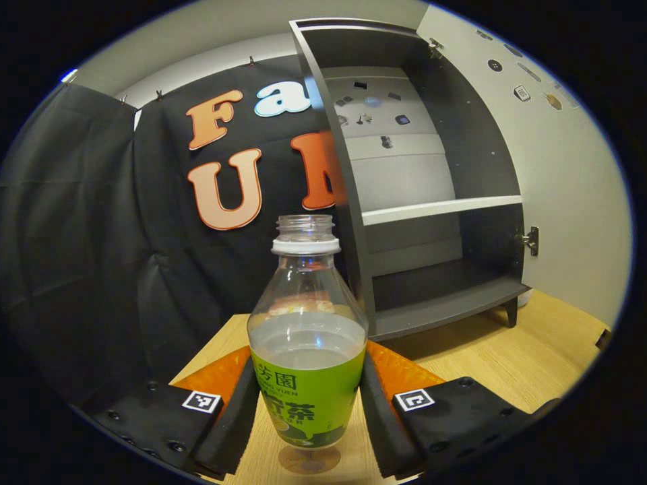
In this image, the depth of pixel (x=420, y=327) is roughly 30.0 centimetres.
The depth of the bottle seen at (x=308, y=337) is 8.7 centimetres.
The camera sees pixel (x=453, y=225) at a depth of 53.3 centimetres.
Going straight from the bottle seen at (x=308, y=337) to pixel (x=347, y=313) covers 2.3 centimetres.
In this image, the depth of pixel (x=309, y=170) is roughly 67.9 centimetres.
